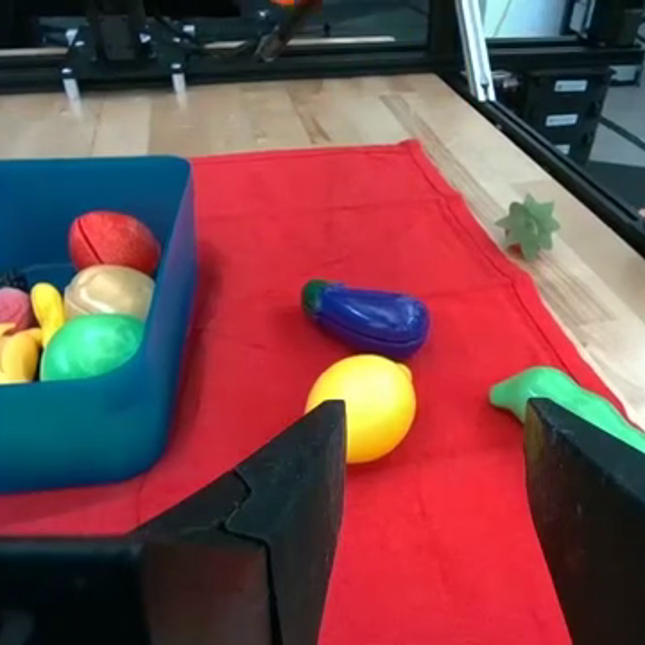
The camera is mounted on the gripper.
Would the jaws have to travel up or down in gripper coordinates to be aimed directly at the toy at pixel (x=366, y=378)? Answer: down
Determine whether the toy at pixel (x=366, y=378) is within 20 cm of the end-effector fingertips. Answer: yes
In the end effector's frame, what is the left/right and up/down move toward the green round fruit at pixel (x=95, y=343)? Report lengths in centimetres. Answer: left: 12.9 cm, down: 3.1 cm
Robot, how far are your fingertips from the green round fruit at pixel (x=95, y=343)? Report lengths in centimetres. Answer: approximately 18.0 cm
